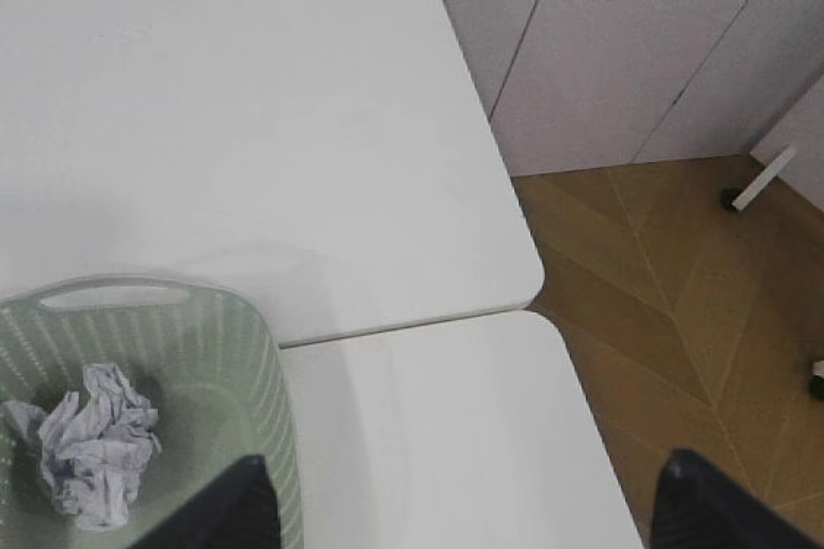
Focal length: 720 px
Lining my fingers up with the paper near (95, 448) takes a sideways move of 180 mm to the left.
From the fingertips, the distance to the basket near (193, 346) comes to 330 mm.
